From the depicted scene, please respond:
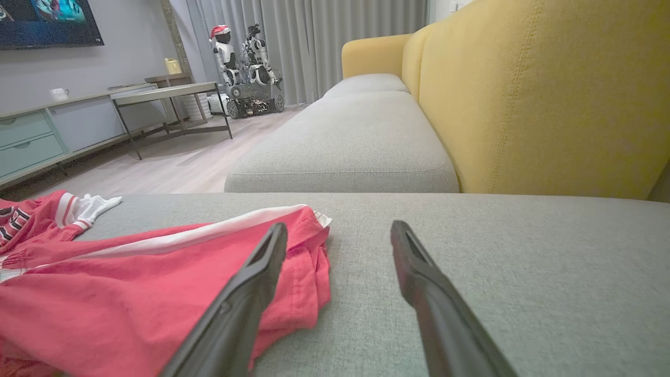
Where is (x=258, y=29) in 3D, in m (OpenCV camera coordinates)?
(-0.913, -2.150, 3.022)

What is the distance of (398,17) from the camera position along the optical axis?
3.01 meters

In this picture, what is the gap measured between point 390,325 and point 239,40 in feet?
13.76

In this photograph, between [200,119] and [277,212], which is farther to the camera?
[200,119]

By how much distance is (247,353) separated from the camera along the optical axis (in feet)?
0.23

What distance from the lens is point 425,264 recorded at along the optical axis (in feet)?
0.28

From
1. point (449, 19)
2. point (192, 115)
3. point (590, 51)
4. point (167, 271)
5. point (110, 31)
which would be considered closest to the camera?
point (167, 271)

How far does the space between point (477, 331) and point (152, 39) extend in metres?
3.92

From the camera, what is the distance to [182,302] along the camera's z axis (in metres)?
0.17

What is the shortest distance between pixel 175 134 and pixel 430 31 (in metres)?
2.11

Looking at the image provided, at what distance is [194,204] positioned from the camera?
1.324ft

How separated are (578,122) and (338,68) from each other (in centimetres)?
348.3

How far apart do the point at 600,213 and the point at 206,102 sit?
12.360 feet

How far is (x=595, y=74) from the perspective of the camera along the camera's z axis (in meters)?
0.35

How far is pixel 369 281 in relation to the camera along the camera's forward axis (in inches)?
8.70

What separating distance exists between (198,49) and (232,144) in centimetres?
237.8

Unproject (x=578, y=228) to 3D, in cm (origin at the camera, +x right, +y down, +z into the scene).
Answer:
(26.0, 2.0, 26.8)

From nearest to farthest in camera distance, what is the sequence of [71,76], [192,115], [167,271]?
[167,271] < [71,76] < [192,115]

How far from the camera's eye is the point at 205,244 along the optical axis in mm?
250

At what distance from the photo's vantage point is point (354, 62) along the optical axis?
2.59 metres

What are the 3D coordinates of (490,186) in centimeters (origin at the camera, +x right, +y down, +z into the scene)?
(29.9, -4.6, 49.5)

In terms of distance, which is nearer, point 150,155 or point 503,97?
point 503,97

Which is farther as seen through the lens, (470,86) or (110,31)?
(110,31)
